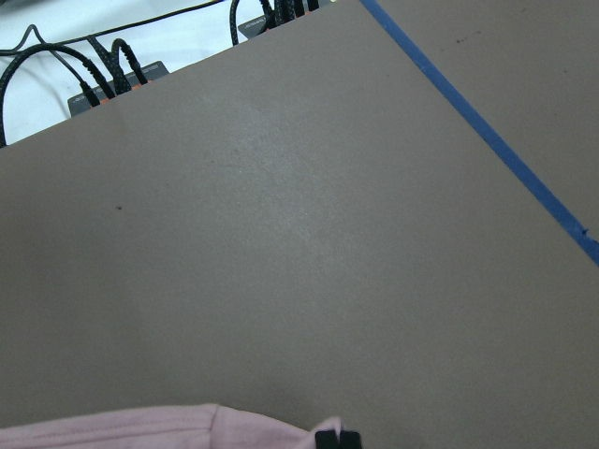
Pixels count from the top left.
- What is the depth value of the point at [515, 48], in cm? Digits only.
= 29.8
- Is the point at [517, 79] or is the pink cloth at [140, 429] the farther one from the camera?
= point at [517, 79]
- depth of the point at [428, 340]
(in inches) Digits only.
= 8.5
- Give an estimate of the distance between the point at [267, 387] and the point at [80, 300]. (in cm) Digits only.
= 10.9
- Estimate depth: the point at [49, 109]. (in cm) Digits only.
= 40.5
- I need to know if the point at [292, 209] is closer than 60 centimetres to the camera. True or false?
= True
